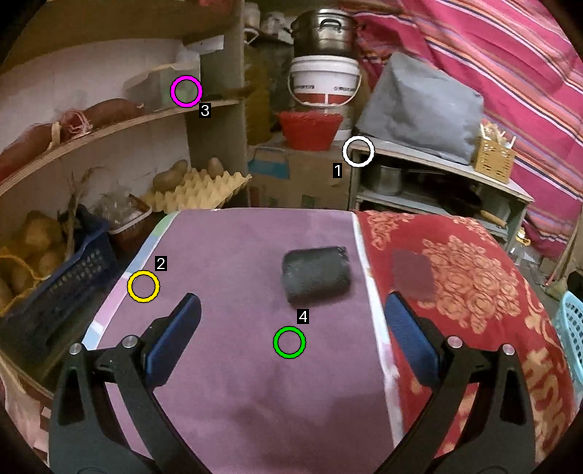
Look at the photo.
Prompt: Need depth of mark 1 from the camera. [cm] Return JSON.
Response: {"answer_cm": 71.5}

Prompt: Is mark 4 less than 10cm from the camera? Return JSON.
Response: {"answer": false}

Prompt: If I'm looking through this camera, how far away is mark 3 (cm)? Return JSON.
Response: {"answer_cm": 47.5}

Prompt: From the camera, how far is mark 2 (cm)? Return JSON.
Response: {"answer_cm": 26.6}

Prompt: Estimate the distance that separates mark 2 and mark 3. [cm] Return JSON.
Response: {"answer_cm": 50.8}

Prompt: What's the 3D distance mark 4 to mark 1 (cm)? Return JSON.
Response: {"answer_cm": 67.7}

